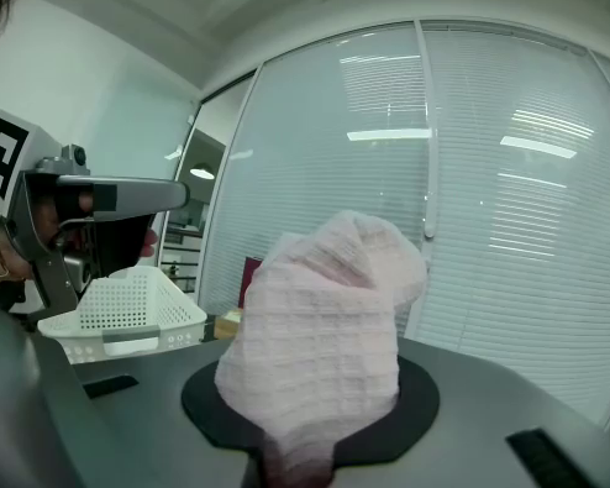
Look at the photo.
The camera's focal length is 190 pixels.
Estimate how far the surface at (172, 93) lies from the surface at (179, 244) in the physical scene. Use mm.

1651 mm

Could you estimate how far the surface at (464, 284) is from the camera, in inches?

16.8 in

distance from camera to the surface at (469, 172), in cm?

43.6 cm

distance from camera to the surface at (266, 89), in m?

0.974 m

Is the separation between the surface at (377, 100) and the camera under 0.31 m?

no

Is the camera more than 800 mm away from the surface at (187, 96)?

yes

